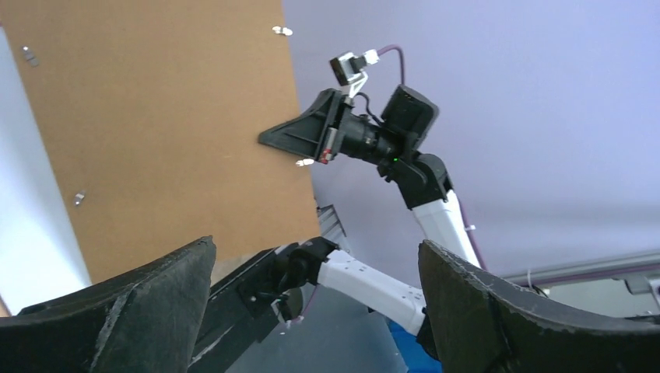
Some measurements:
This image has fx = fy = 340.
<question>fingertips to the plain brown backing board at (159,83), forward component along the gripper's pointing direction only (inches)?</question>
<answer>approximately 11.4 inches</answer>
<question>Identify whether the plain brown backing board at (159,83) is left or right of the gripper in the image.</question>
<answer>left</answer>
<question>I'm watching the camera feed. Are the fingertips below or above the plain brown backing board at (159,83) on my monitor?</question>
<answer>below</answer>
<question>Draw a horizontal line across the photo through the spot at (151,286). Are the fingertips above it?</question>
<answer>yes</answer>
